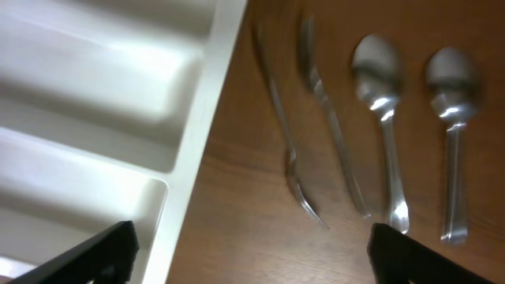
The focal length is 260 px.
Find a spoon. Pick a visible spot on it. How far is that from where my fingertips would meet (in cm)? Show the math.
Where the fingertips would meet: pixel (249, 235), depth ≈ 9.5 cm
Spoon: pixel (451, 76), depth ≈ 23.7 cm
Ahead = object depth - fingertip depth = 23.7 - 9.5 = 14.2 cm
Right of the fingertips ≈ 18.9 cm
Down from the fingertips ≈ -9.6 cm
Total distance = sqrt(ahead^2 + right^2 + down^2) = sqrt(14.2^2 + 18.9^2 + (-9.6)^2) = 25.5 cm
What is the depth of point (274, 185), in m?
0.248
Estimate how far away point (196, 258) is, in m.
0.254
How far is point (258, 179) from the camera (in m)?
0.247
